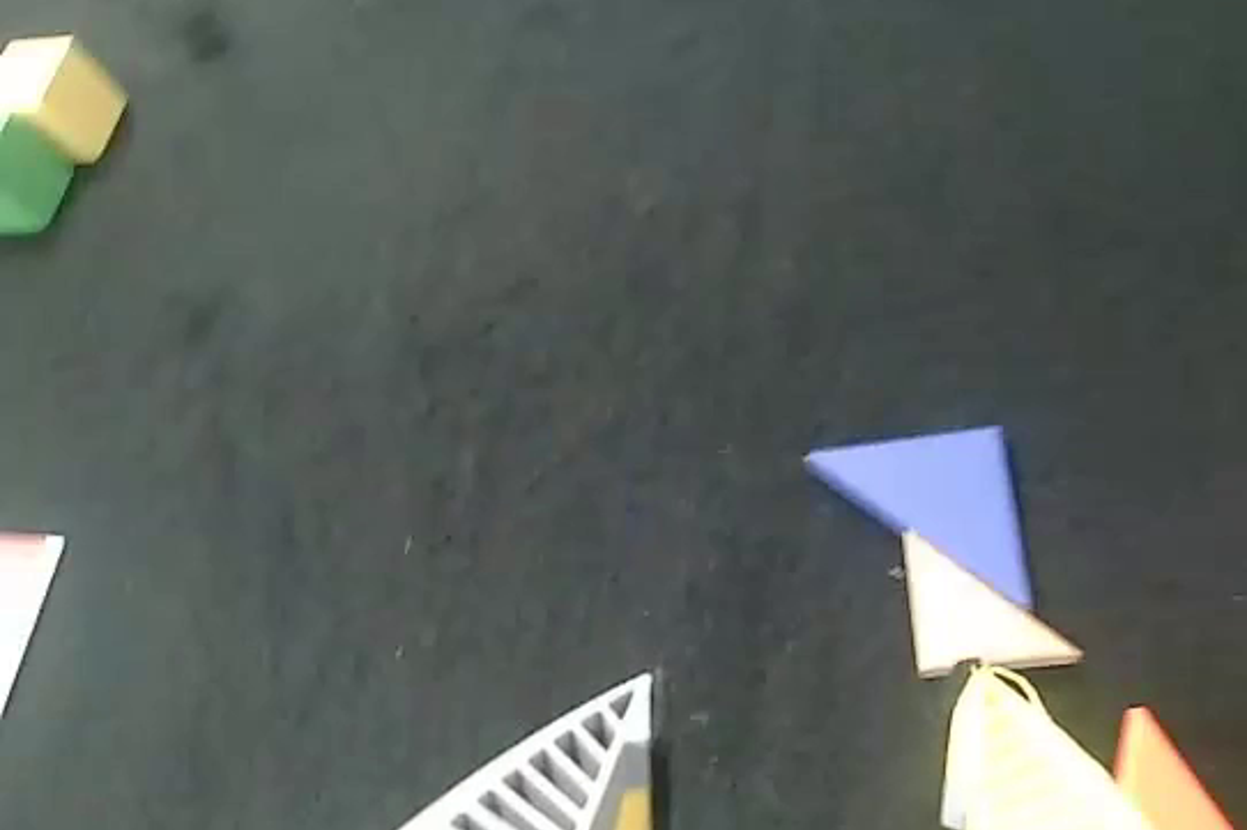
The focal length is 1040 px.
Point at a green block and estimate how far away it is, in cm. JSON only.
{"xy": [49, 173], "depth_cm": 36.6}
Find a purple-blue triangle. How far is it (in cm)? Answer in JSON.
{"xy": [937, 488], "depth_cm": 25.0}
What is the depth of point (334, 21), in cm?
37.5
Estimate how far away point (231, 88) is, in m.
0.376
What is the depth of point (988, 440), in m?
0.252
